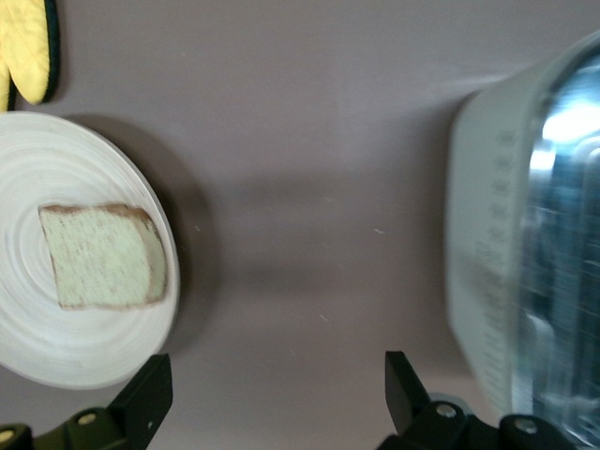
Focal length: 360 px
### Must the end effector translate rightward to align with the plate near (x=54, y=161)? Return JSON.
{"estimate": false}

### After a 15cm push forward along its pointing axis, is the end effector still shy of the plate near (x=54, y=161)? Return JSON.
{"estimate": true}

